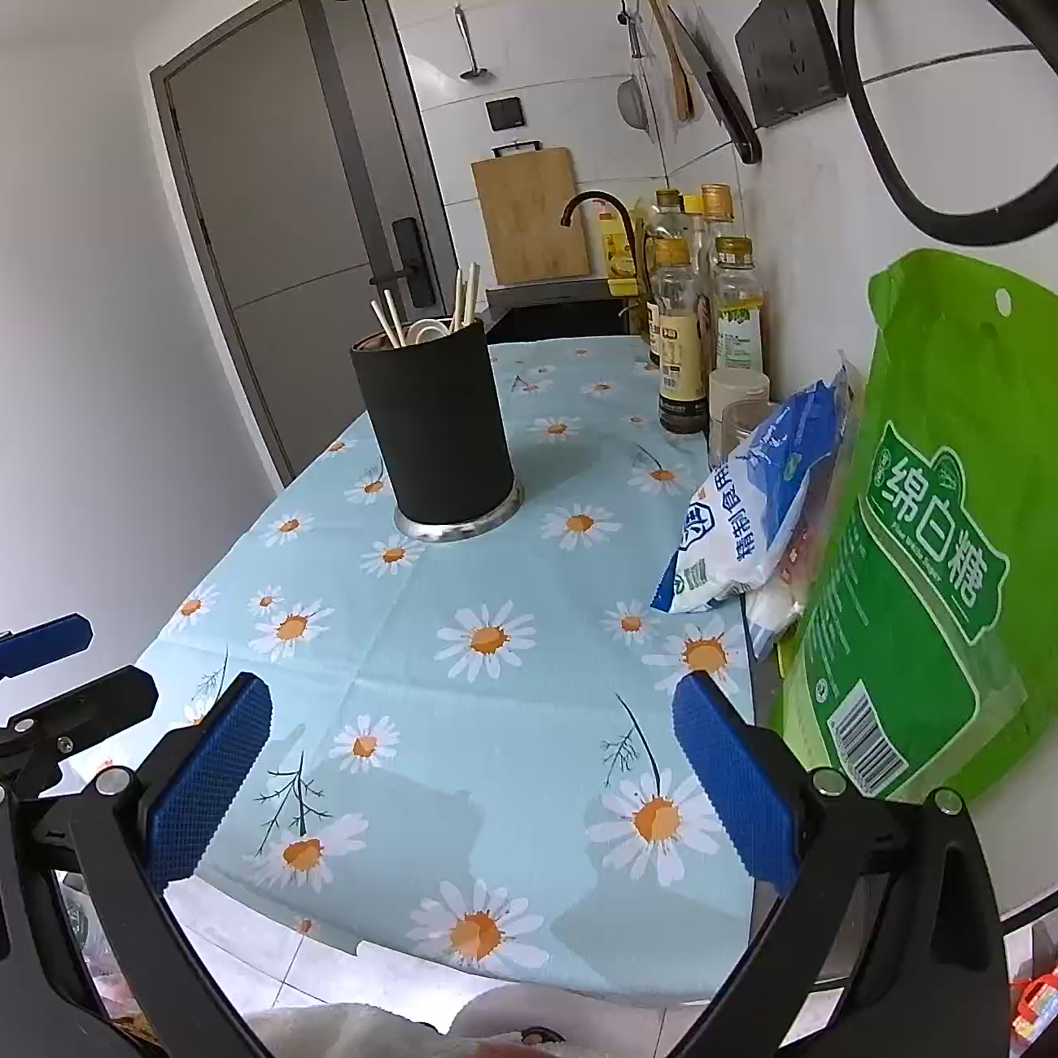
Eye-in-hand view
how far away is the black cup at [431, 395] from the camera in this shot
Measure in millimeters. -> 349
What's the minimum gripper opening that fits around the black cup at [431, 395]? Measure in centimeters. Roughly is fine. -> 10
